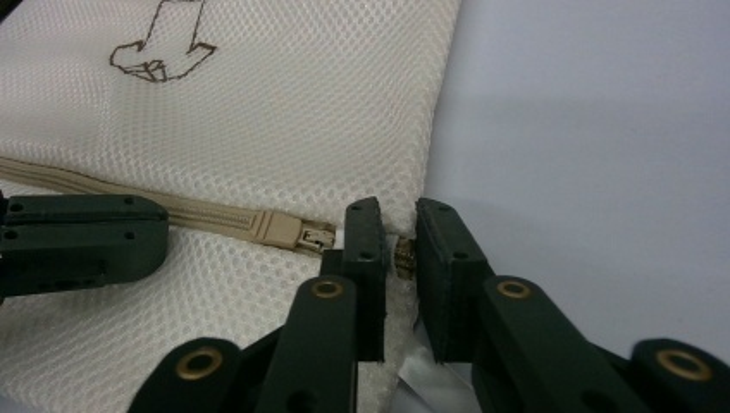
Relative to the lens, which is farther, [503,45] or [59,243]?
[503,45]

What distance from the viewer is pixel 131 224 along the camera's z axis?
95 millimetres

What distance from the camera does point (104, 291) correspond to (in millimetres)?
106

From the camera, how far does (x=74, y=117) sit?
17.7 cm

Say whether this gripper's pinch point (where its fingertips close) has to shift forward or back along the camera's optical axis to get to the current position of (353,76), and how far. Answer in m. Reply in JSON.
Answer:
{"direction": "forward", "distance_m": 0.029}

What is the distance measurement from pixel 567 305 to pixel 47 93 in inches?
9.91

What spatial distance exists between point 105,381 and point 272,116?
0.098 m

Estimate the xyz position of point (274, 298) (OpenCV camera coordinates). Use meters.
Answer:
(-0.022, 0.023, 0.094)

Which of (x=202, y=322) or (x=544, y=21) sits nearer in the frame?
(x=202, y=322)

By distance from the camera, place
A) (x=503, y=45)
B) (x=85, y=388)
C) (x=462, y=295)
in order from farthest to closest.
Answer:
1. (x=503, y=45)
2. (x=85, y=388)
3. (x=462, y=295)

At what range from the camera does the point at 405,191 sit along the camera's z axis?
9.8 cm

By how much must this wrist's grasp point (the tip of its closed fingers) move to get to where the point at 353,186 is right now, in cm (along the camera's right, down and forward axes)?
(-1.2, -1.2, -1.0)

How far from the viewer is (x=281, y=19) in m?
0.175

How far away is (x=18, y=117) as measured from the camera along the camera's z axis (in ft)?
0.612

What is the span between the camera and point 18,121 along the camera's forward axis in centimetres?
18.5

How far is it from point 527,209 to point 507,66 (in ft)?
0.199

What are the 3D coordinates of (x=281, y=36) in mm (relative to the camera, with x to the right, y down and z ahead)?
(-38, -78, 171)

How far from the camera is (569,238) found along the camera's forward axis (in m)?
0.104

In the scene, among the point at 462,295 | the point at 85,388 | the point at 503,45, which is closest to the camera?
the point at 462,295

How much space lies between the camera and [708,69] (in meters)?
0.121

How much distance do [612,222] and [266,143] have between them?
0.364ft

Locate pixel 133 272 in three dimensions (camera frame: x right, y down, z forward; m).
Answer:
(-0.061, 0.018, 0.098)

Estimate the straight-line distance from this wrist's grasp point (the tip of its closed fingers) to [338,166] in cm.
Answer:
2.5

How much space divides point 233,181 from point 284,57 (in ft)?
0.245

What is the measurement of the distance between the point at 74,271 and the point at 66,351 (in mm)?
26

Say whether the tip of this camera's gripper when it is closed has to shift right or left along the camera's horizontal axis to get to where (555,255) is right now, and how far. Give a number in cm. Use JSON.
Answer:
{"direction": "right", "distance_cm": 4.4}

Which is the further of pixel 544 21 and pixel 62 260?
pixel 544 21
